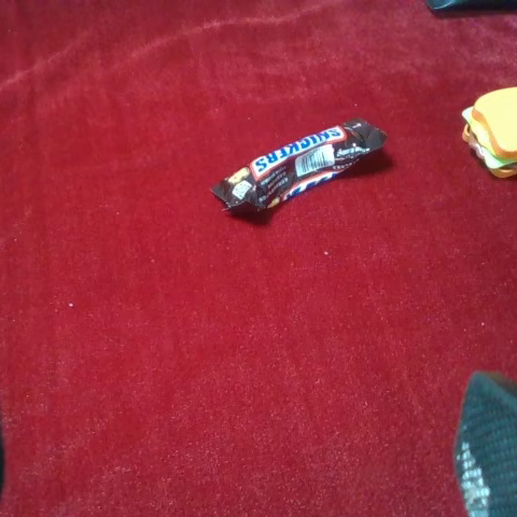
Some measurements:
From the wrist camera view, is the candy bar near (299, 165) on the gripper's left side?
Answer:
no
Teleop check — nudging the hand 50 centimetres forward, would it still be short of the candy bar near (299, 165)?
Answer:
no
